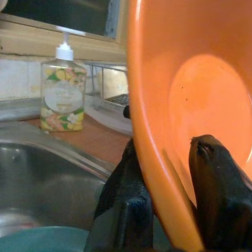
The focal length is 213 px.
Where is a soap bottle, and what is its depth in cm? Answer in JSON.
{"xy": [62, 92], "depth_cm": 37.1}
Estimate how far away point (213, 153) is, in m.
0.075
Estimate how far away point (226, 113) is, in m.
0.136
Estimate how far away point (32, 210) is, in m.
0.341
